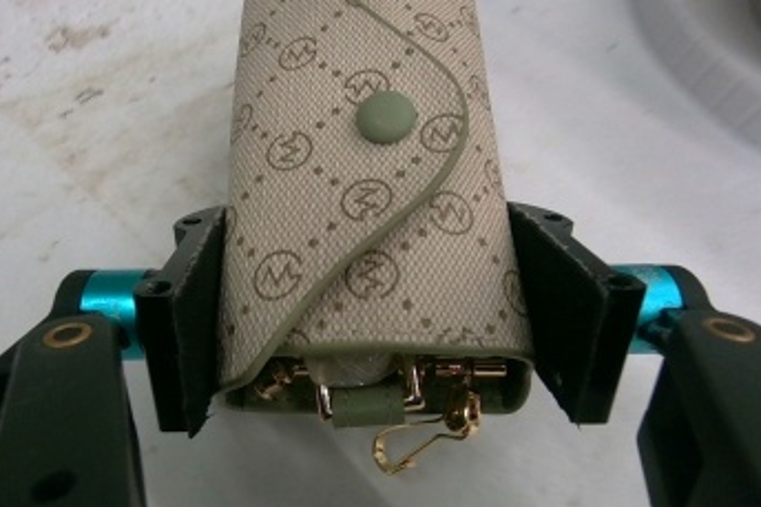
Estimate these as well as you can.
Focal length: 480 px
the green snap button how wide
roughly 1.1 centimeters
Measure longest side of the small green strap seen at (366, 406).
roughly 1.2 centimeters
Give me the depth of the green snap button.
roughly 8.9 centimeters
